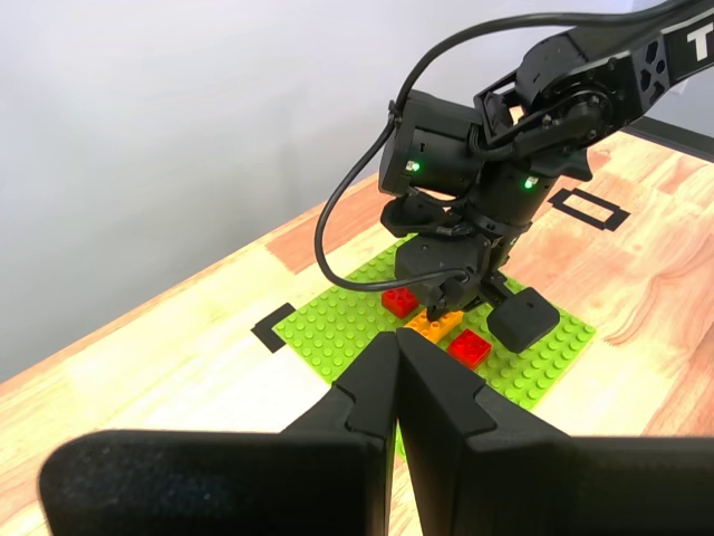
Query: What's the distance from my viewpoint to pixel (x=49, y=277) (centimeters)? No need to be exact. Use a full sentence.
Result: Along the camera's viewing axis, pixel (x=49, y=277) is 97 cm out.
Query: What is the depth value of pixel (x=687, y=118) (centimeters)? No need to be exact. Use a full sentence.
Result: The range from the camera to pixel (x=687, y=118) is 237 cm.
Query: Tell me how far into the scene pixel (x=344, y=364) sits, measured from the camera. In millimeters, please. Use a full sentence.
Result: Looking through the camera, pixel (x=344, y=364) is about 459 mm away.
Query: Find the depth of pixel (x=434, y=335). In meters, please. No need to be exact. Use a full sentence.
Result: The distance from the camera to pixel (x=434, y=335) is 0.47 m.
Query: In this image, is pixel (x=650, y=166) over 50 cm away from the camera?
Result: Yes.
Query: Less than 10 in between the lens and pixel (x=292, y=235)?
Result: No.
